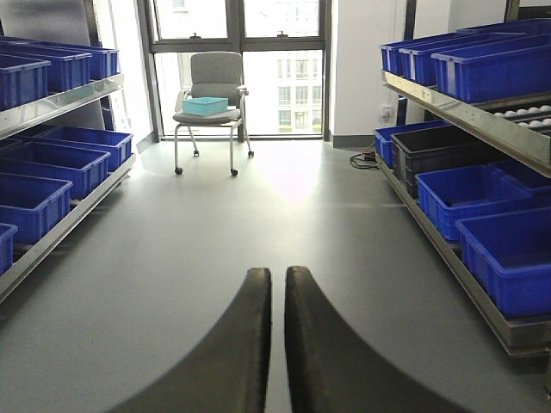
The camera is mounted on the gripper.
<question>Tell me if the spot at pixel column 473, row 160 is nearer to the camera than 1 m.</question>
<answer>nope</answer>
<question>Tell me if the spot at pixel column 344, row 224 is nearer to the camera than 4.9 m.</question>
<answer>yep</answer>
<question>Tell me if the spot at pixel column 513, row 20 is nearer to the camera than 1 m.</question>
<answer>nope</answer>
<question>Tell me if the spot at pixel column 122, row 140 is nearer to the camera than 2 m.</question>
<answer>nope</answer>
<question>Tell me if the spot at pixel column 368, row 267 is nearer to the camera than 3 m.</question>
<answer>yep</answer>
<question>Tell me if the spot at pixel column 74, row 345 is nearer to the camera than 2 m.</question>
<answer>yep</answer>
